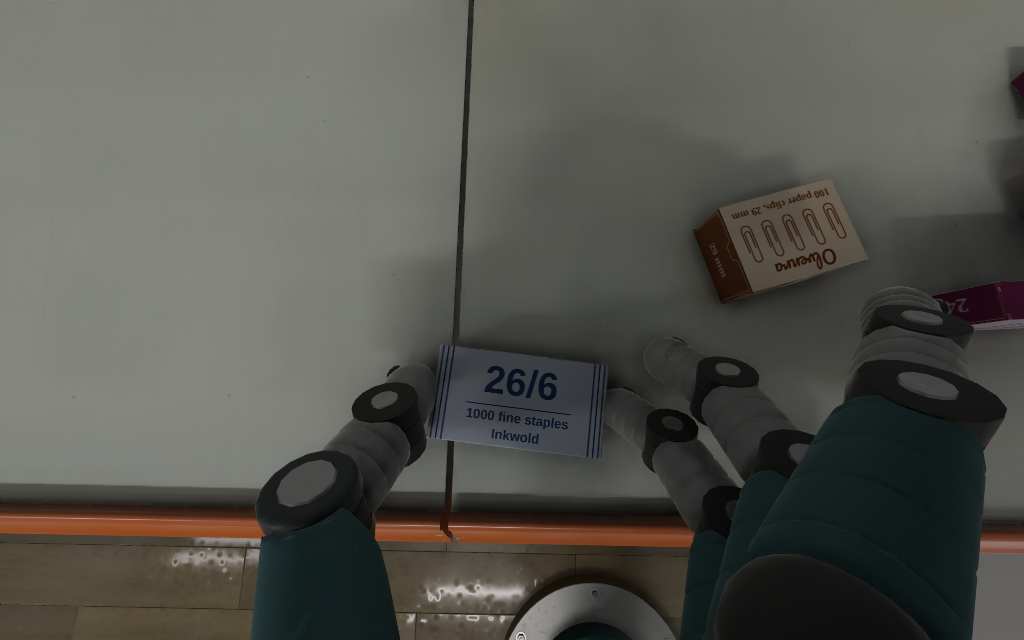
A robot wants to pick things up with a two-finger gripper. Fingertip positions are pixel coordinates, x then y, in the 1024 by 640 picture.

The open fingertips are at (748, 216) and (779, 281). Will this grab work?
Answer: No

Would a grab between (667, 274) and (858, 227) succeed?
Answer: Yes

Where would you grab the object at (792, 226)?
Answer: [[738, 188], [790, 311]]

